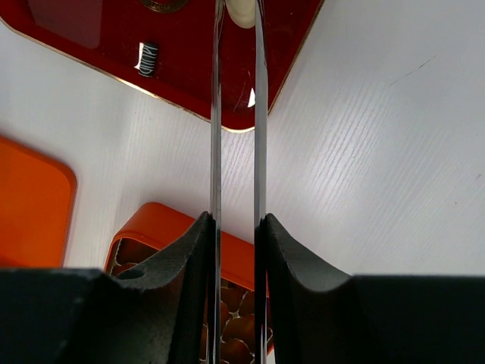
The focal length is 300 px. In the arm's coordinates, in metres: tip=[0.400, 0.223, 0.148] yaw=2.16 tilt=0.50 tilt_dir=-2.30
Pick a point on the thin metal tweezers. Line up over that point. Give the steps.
Thin metal tweezers: pixel (258, 261)
Going straight down, the gripper lands at: (260, 148)
Error right in the picture ≈ 0.013 m
Error up in the picture ≈ -0.006 m
Picture right, in the arm's axes = (cos(yaw), sin(yaw)) = (cos(2.16), sin(2.16)) = (-0.556, 0.831)
Picture up, in the arm's axes = (-sin(yaw), cos(yaw)) = (-0.831, -0.556)
Move = error right × picture right + error up × picture up = 0.013 × (-0.556, 0.831) + (-0.006) × (-0.831, -0.556) = (-0.002, 0.014) m
Target = tip + move = (0.400, 0.223) + (-0.002, 0.014) = (0.398, 0.237) m
Distance to move = √((-0.002)² + 0.014²) = 0.014 m
Lined up to begin with (within 0.02 m)? 0.014 < 0.02, so yes
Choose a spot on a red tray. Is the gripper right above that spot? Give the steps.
Red tray: pixel (100, 33)
Going straight down, the gripper lands at: (260, 148)
Error right in the picture ≈ -0.134 m
Error up in the picture ≈ 0.094 m
Picture right, in the arm's axes = (cos(yaw), sin(yaw)) = (cos(2.16), sin(2.16)) = (-0.556, 0.831)
Picture up, in the arm's axes = (-sin(yaw), cos(yaw)) = (-0.831, -0.556)
Move = error right × picture right + error up × picture up = -0.134 × (-0.556, 0.831) + 0.094 × (-0.831, -0.556) = (-0.004, -0.164) m
Target = tip + move = (0.400, 0.223) + (-0.004, -0.164) = (0.396, 0.059) m
Distance to move = √((-0.004)² + (-0.164)²) = 0.164 m
Lined up (within 0.02 m)? 0.164 ≥ 0.02, so no
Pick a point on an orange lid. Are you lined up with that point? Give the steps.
Orange lid: pixel (38, 186)
Going straight down, the gripper lands at: (260, 148)
Error right in the picture ≈ -0.236 m
Error up in the picture ≈ -0.051 m
Picture right, in the arm's axes = (cos(yaw), sin(yaw)) = (cos(2.16), sin(2.16)) = (-0.556, 0.831)
Picture up, in the arm's axes = (-sin(yaw), cos(yaw)) = (-0.831, -0.556)
Move = error right × picture right + error up × picture up = -0.236 × (-0.556, 0.831) + (-0.051) × (-0.831, -0.556) = (0.174, -0.168) m
Target = tip + move = (0.400, 0.223) + (0.174, -0.168) = (0.574, 0.055) m
Distance to move = √(0.174² + (-0.168)²) = 0.242 m
Lined up (within 0.02 m)? 0.242 ≥ 0.02, so no
